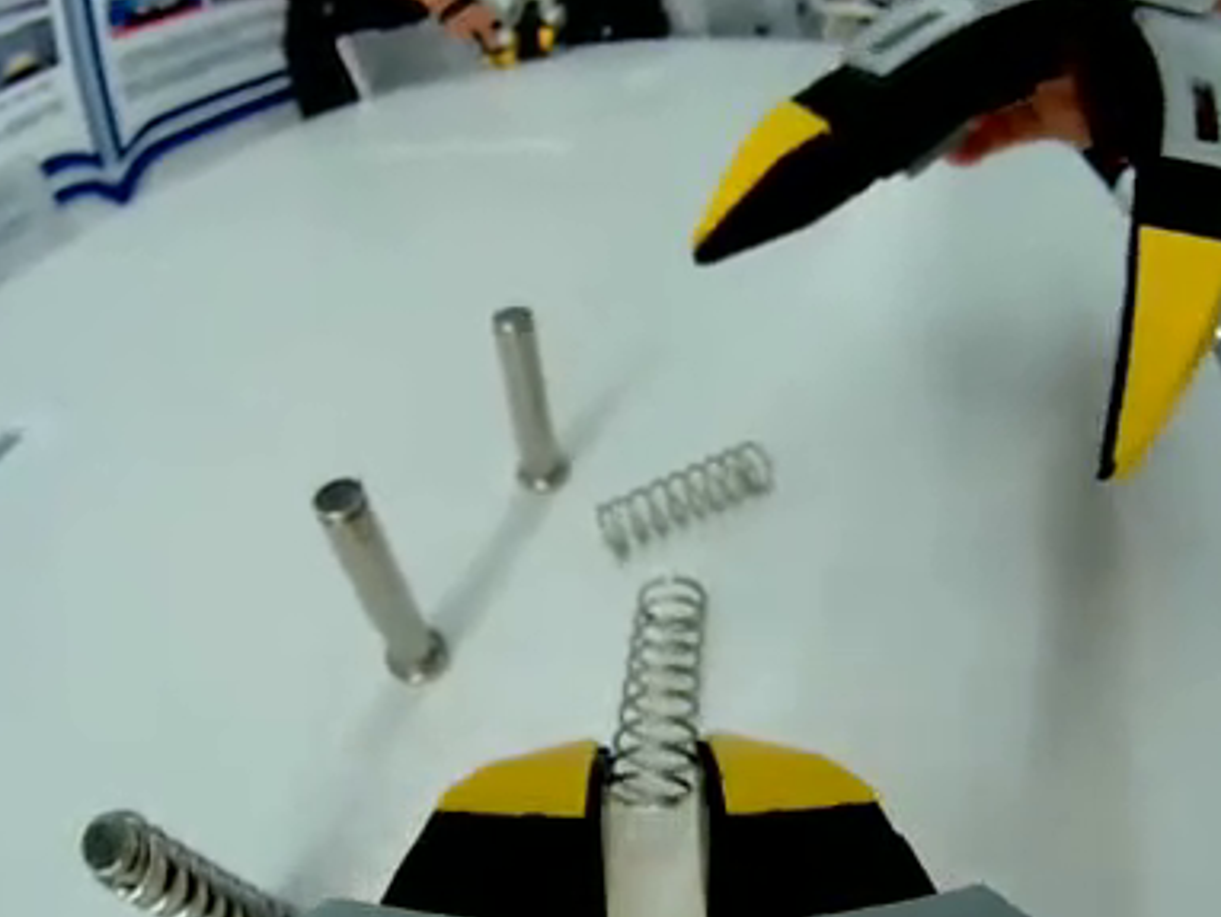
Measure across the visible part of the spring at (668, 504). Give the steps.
Real span: about 5.5 cm
Edge pixels: (602, 535), (768, 460)
Span in the image = sqrt((768 - 602)^2 + (535 - 460)^2) = 182 px
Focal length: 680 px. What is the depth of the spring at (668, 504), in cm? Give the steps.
Depth = focal length * real span / span in the image = 680 * 5.5 / 182 = 20.5 cm
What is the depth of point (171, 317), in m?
0.365
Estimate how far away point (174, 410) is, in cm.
27.1
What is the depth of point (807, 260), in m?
0.333
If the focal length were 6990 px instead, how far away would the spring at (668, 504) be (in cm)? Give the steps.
Depth = focal length * real span / span in the image = 6990 * 5.5 / 182 = 211.2 cm
